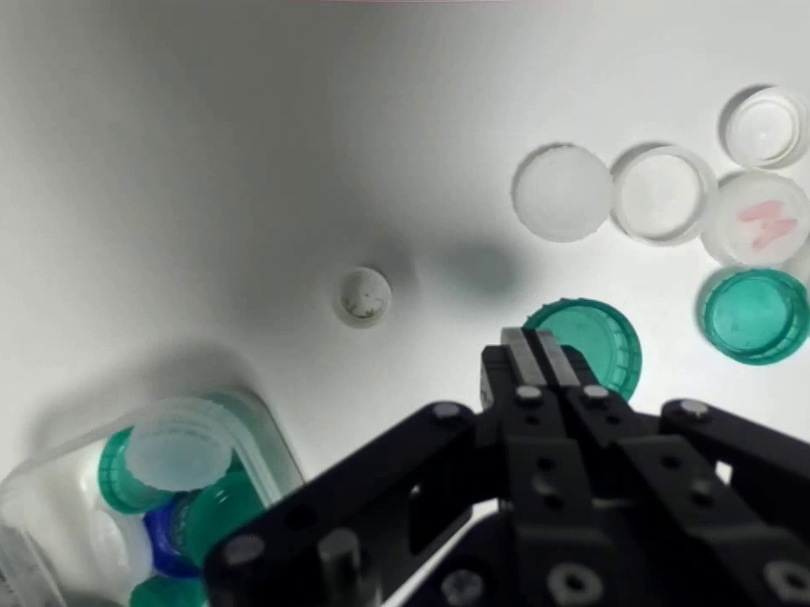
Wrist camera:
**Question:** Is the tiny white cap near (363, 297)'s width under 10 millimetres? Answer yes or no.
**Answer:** No

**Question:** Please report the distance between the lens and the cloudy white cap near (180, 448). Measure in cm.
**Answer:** 22.6 centimetres or so.

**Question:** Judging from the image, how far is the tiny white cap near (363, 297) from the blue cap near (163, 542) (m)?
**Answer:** It's about 0.144 metres.

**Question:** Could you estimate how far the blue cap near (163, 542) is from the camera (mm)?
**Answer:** Somewhere near 263 millimetres.

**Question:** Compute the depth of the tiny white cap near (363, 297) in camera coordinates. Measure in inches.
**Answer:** Somewhere near 10.2 inches.

